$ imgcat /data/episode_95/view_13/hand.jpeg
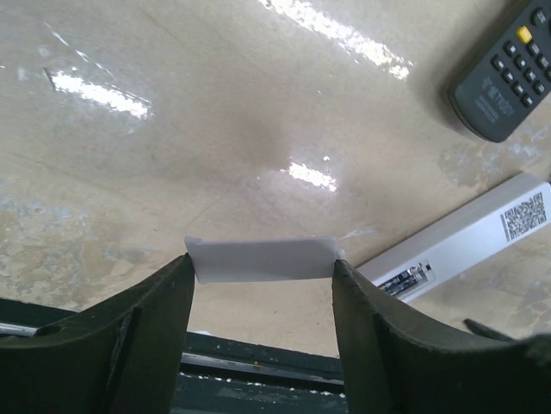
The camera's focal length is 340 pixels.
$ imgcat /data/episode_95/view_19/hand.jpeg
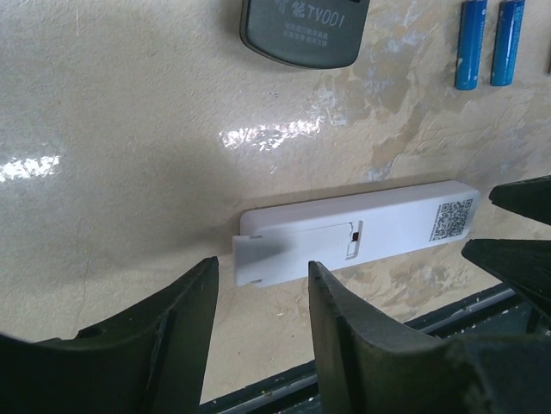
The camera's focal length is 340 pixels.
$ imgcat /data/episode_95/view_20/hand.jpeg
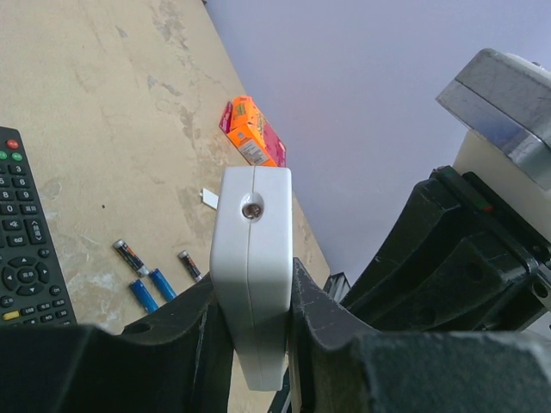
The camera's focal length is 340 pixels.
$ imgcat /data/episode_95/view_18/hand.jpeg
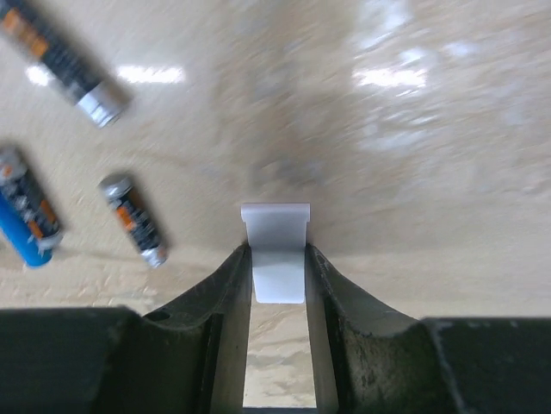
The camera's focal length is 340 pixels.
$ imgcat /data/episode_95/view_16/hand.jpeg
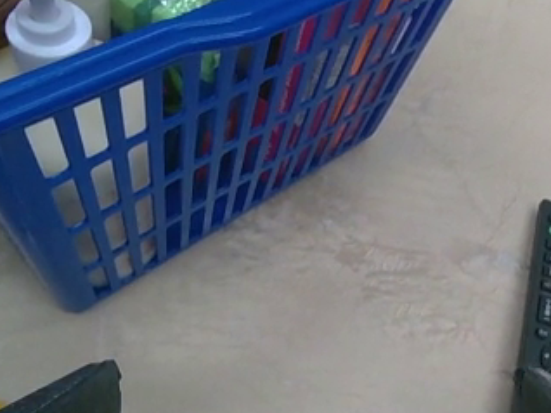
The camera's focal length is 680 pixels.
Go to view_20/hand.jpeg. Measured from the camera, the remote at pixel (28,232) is 232 mm away.
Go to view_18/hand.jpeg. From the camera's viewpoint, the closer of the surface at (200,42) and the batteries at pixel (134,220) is the surface at (200,42).
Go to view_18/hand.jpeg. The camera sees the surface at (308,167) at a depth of 121 mm.
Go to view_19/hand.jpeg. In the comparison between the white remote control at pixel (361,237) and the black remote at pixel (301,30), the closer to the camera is the black remote.
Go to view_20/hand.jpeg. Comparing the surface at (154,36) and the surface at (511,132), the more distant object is the surface at (154,36).
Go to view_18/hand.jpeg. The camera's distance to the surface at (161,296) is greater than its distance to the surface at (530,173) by 51 mm.
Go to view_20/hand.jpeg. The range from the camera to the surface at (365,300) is 178 mm.
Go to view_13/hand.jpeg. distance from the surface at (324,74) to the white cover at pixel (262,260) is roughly 102 mm
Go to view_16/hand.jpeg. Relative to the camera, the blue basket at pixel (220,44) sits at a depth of 213 mm.
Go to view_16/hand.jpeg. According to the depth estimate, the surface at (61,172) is 251 mm from the camera.
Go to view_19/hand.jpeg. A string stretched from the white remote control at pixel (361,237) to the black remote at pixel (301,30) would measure 106 mm.
